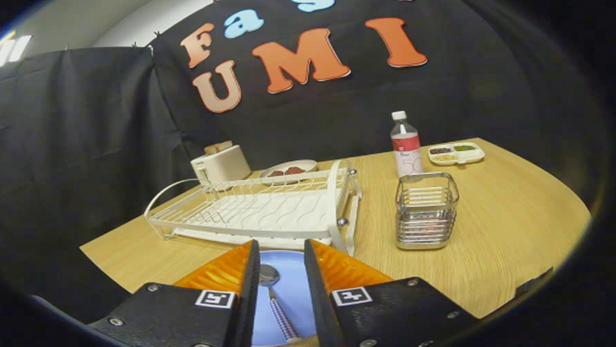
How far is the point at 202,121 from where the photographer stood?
99.8 centimetres

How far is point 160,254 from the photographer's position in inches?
13.09

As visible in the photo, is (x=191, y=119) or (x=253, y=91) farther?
(x=191, y=119)

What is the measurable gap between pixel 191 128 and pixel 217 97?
27.9 cm

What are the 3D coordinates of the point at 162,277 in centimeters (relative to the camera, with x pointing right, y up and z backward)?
(-22.0, -22.4, -25.8)

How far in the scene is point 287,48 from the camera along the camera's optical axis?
70.2 centimetres

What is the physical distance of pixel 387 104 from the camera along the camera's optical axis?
0.711m

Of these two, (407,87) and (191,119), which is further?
(191,119)

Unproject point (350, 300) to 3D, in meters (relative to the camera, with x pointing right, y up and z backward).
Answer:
(0.018, -0.060, -0.064)

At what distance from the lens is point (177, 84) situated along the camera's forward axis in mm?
937

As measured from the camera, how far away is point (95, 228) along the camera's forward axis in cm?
63.7

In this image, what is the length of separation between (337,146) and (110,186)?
102.3 centimetres

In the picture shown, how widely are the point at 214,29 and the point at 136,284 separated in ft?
4.198

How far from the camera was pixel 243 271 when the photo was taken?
3.73 inches

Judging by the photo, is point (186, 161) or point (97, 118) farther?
point (186, 161)

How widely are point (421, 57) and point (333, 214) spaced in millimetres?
785

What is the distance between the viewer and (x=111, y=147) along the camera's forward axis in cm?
75.3

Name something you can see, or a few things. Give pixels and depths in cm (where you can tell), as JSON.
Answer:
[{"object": "compartment tray", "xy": [455, 152], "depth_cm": 49.4}, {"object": "white toaster", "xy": [221, 163], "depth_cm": 67.9}, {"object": "metal spoon", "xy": [271, 277], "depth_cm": 23.4}, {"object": "light blue plate", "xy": [300, 293], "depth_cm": 20.6}, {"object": "plastic bottle", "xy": [407, 147], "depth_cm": 41.5}, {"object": "wire basket", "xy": [426, 210]}]
